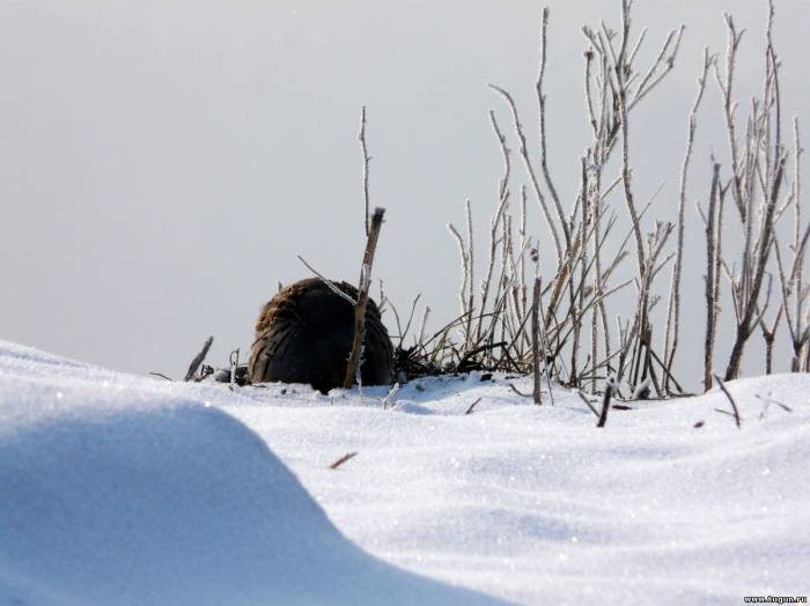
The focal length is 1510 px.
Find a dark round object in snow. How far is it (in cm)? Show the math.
Position in the image: (317, 338)
Edge pixels: (256, 333), (390, 344)
Size in the image = sqrt((390 - 256)^2 + (344 - 333)^2) = 134 px
Physical size: about 17.0 cm
Distance from the camera = focal length * physical size / size in the image = 1510 * 17.0 / 134 = 191.6 cm
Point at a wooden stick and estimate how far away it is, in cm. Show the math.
Position in the image: (362, 300)
Edge pixels: (348, 388), (378, 207)
Size in the image = sqrt((378 - 348)^2 + (388 - 207)^2) = 183 px
Physical size: about 21.0 cm
Distance from the camera = focal length * physical size / size in the image = 1510 * 21.0 / 183 = 173.3 cm
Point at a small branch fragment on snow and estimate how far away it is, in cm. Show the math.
Position in the image: (730, 400)
Edge pixels: (716, 375), (741, 428)
Size in the image = sqrt((741 - 716)^2 + (428 - 375)^2) = 59 px
Physical size: about 5.0 cm
Distance from the camera = focal length * physical size / size in the image = 1510 * 5.0 / 59 = 128.0 cm
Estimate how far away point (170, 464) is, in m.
1.035
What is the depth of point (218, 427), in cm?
105.7
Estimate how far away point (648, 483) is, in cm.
119.0
